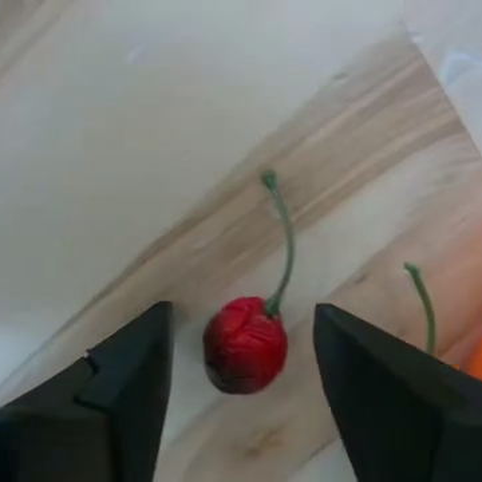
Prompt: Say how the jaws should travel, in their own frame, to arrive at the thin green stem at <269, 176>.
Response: Right: 0.5cm; up: 3.6cm; forward: 0.3cm.

